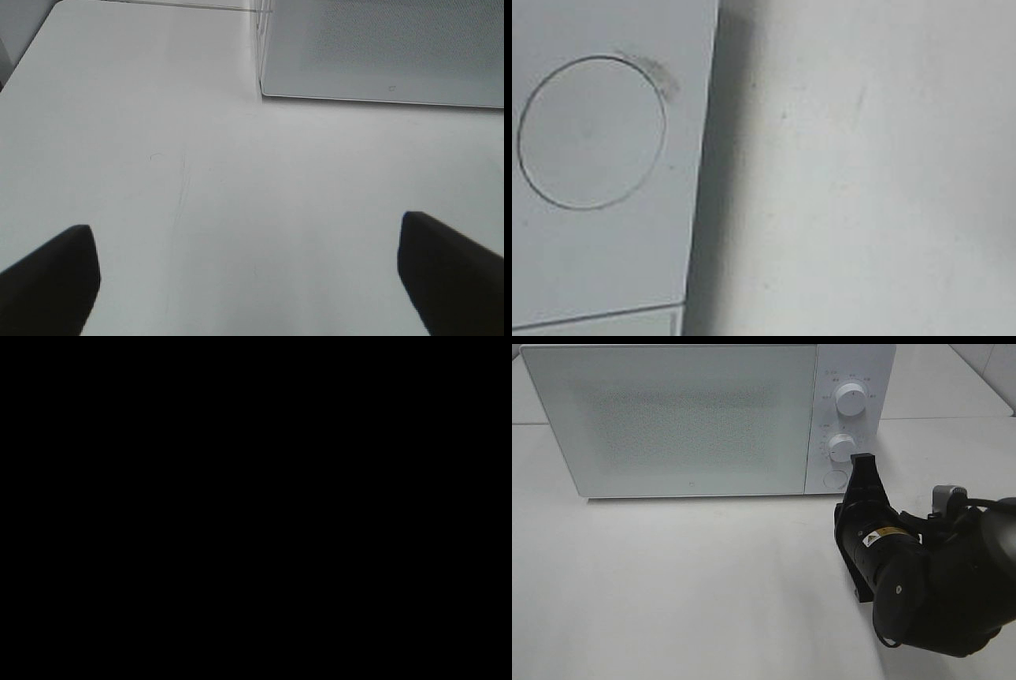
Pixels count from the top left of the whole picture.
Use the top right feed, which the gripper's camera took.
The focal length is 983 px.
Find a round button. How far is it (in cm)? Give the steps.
Location: (590, 133)
Edge pixels: (591, 56), (591, 208)
Span in pixels = 208 - 56 = 152 px
Actual span ≈ 3.5 cm
Depth = focal length * actual span / span in pixels = 983 * 3.5 / 152 = 22.6 cm
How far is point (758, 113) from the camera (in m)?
0.240
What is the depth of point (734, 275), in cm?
25.6
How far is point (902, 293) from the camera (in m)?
0.198
